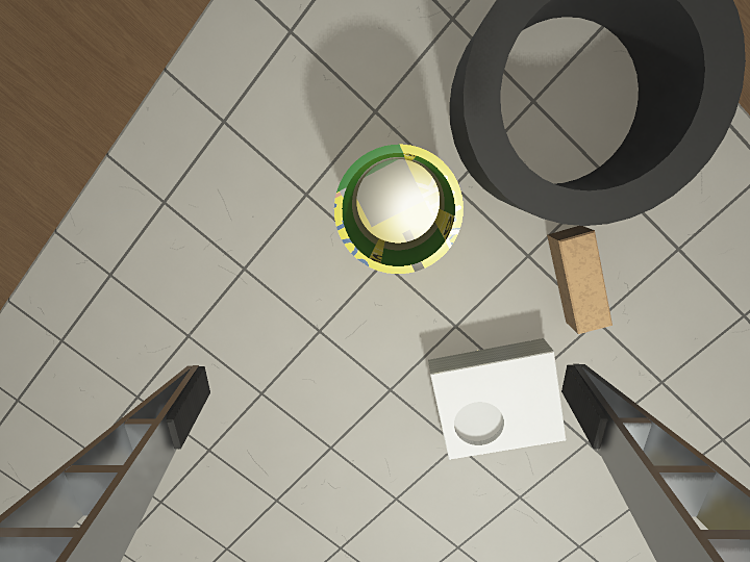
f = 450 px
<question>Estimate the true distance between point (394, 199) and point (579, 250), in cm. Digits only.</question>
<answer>9.4</answer>
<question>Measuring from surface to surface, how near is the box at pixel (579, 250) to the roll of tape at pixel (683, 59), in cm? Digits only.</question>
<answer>0.9</answer>
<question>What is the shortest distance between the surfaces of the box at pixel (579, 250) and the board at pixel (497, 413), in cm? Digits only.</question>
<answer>1.5</answer>
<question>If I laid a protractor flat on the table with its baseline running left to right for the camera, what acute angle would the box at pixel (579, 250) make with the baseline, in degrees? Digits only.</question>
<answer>73</answer>
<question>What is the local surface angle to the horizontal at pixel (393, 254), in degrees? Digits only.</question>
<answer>86</answer>
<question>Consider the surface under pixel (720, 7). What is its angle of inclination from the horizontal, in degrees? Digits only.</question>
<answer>0</answer>
